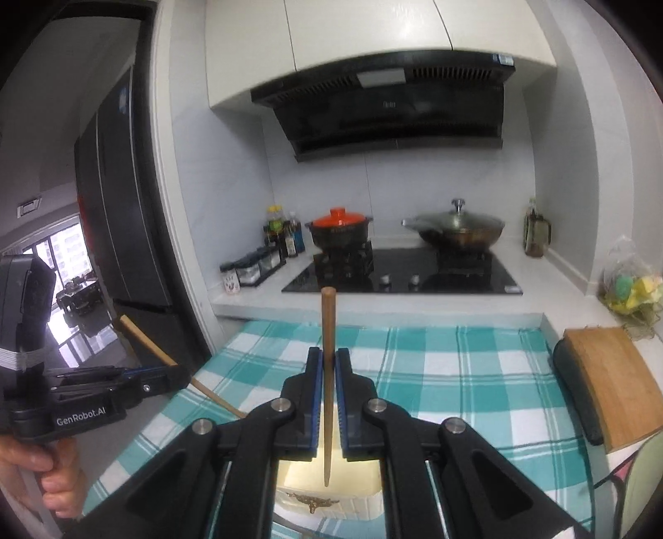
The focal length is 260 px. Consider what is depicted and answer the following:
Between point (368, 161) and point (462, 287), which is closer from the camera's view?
point (462, 287)

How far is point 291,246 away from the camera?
114.3 cm

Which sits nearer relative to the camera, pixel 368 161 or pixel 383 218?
pixel 368 161

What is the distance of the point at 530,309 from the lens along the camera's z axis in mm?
489

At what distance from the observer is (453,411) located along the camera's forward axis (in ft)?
1.208

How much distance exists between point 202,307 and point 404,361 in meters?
0.651

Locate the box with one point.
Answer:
(332,489)

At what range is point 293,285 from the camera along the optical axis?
83.7cm

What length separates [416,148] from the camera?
89.6cm

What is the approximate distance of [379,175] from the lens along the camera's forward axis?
1.003m

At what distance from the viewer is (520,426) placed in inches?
11.37

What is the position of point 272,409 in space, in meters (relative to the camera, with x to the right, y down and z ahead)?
(-0.018, 0.041, 0.076)

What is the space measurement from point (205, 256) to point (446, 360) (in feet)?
2.564

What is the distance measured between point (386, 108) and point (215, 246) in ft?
2.586

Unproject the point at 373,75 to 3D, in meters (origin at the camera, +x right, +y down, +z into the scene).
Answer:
(0.146, -0.660, 0.582)

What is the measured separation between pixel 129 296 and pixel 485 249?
1517mm

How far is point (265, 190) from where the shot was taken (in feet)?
3.678
